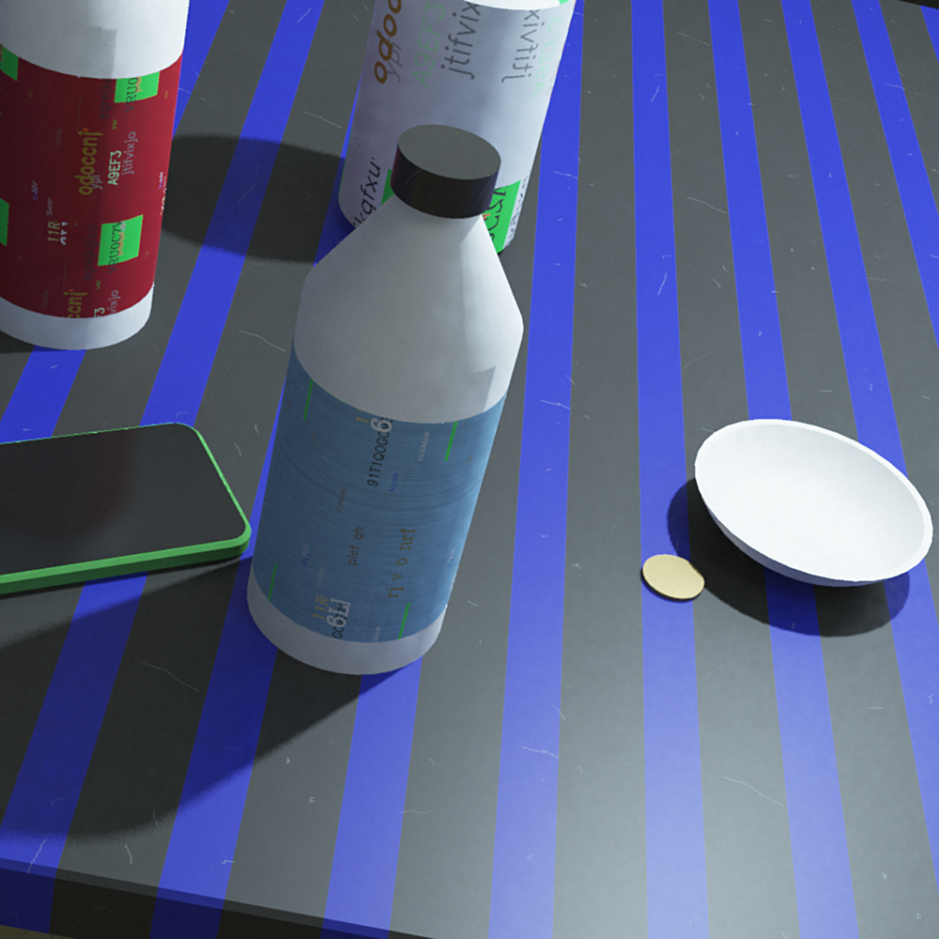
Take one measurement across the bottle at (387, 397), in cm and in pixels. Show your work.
True span ≈ 6.6 cm
Endpoints: (286, 378), (499, 419)
Span in the image = √((499 − 286)² + (419 − 378)²) = 217 px
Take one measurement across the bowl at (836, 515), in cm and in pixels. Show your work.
True span ≈ 9.3 cm
Endpoints: (697, 456), (925, 553)
Span in the image = √((925 − 697)² + (553 − 456)²) = 248 px
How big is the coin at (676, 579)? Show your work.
True span ≈ 2.3 cm
Endpoints: (644, 563), (701, 592)
Span in the image = √((701 − 644)² + (592 − 563)²) = 64 px
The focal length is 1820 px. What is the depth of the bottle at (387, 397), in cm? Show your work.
Depth = focal length × true span ÷ span in the image = 1820 × 6.6 ÷ 217 = 55.4 cm
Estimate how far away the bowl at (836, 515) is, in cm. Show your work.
Depth = focal length × true span ÷ span in the image = 1820 × 9.3 ÷ 248 = 68.2 cm
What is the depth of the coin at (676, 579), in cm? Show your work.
Depth = focal length × true span ÷ span in the image = 1820 × 2.3 ÷ 64 = 65.4 cm
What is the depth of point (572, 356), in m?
0.776
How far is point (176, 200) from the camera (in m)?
0.805
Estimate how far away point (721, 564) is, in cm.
68.8
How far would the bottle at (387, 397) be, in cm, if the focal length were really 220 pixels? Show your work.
Depth = focal length × true span ÷ span in the image = 220 × 6.6 ÷ 217 = 6.7 cm
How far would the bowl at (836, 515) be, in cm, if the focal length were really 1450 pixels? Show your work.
Depth = focal length × true span ÷ span in the image = 1450 × 9.3 ÷ 248 = 54.4 cm
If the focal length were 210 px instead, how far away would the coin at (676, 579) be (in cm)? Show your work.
Depth = focal length × true span ÷ span in the image = 210 × 2.3 ÷ 64 = 7.5 cm
